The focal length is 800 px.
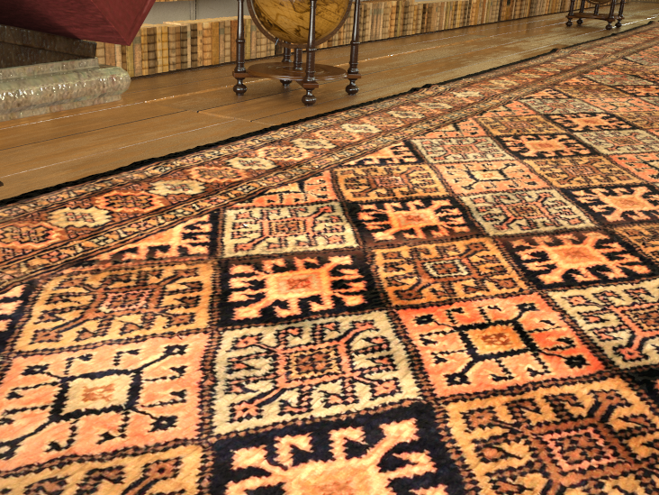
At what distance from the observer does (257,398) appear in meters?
2.49

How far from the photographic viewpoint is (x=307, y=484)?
211 centimetres

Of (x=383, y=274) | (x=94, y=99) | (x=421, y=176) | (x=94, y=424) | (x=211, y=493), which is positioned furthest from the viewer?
(x=421, y=176)

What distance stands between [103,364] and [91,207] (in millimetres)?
1725

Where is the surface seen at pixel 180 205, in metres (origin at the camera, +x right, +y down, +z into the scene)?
(-0.81, -0.23, 4.31)

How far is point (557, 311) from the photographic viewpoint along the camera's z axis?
3.26 meters

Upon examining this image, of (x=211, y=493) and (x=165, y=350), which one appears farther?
(x=165, y=350)

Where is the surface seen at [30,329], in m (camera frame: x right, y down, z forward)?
(-1.09, 0.30, 2.85)

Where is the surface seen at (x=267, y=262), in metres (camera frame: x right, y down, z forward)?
(-0.28, 0.07, 3.59)

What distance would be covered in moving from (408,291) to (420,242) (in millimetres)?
629

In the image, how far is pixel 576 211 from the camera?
4.57m

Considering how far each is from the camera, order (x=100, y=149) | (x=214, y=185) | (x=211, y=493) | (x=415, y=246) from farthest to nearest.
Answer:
1. (x=100, y=149)
2. (x=214, y=185)
3. (x=415, y=246)
4. (x=211, y=493)

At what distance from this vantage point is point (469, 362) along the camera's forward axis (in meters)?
2.82

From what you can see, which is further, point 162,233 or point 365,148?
point 365,148

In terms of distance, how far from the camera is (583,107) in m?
7.65

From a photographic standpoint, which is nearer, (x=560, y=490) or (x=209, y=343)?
(x=560, y=490)

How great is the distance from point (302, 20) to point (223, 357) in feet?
16.5

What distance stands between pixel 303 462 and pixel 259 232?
1913 millimetres

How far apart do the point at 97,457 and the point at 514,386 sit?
4.45 feet

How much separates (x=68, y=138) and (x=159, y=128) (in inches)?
29.2

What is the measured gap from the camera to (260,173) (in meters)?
4.98

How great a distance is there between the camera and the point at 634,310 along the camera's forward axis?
3.31 metres

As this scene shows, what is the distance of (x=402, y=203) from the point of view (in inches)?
179
